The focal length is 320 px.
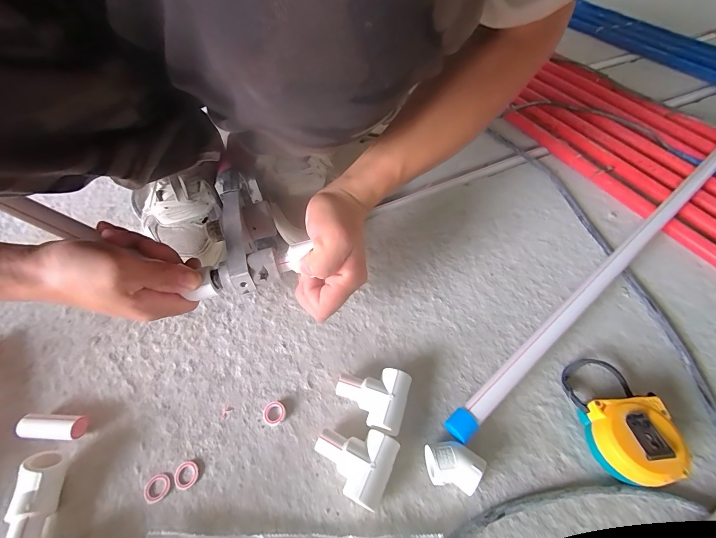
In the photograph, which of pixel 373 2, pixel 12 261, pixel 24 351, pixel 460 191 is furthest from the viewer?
pixel 460 191

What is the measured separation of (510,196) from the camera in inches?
19.45

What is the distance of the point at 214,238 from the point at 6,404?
26.7cm

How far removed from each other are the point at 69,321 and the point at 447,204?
517mm

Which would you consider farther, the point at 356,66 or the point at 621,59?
the point at 621,59

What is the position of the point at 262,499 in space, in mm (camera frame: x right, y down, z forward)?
(-81, 197, 277)

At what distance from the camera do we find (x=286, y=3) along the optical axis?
0.293ft

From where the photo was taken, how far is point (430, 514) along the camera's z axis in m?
0.27

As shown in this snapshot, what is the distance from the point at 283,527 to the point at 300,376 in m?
0.12

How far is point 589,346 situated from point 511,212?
207mm

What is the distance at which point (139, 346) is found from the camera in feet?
1.20

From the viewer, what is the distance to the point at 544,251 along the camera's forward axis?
0.43 m

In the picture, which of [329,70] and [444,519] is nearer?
[329,70]

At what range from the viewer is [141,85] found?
0.827 ft

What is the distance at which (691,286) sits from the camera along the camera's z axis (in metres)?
0.39

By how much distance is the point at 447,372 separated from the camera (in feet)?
1.11

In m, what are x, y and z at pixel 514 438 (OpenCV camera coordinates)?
(0.144, 0.156, 0.299)

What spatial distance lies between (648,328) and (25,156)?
0.56 m

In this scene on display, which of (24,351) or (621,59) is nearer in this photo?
(24,351)

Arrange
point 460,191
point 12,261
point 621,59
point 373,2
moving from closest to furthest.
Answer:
point 373,2
point 12,261
point 460,191
point 621,59

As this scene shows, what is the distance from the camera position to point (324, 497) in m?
0.28

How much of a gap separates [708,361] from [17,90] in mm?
594

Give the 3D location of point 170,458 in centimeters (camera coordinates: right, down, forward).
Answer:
(-17.1, 17.3, 29.7)
